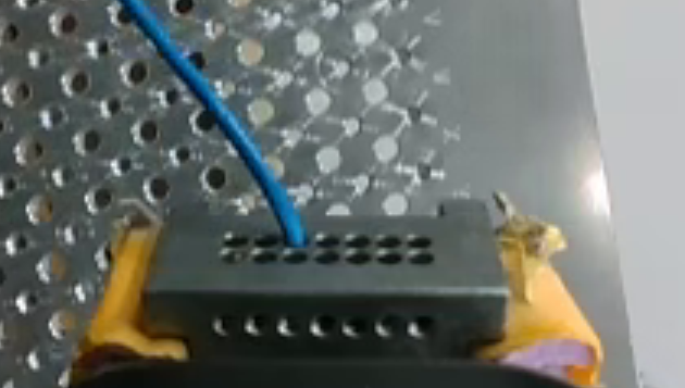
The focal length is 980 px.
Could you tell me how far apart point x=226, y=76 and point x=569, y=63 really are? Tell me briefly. The distance of point x=226, y=76 from point x=569, y=63 is about 12 centimeters.
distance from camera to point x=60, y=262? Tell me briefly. From the lens, point x=60, y=262 is about 35 centimeters away.
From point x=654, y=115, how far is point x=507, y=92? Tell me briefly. The distance of point x=654, y=115 from point x=507, y=92 is about 7 centimeters.
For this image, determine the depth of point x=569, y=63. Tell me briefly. Point x=569, y=63 is at a depth of 35 centimeters.
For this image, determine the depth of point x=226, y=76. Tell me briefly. From the lens, point x=226, y=76 is about 34 centimeters away.
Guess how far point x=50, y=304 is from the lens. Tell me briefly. Point x=50, y=304 is at a depth of 34 centimeters.
